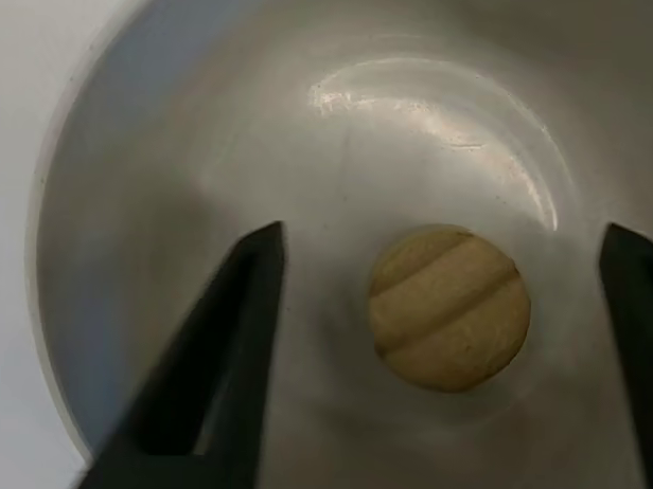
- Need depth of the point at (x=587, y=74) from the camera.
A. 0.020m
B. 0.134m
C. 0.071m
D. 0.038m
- B
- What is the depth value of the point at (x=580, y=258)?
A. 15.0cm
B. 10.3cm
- A
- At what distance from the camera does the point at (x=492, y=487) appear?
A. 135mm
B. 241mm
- A
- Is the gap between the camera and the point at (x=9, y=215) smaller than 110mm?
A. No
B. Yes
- A
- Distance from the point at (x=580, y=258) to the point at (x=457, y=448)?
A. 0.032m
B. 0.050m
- B
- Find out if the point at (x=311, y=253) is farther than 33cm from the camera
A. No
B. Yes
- A
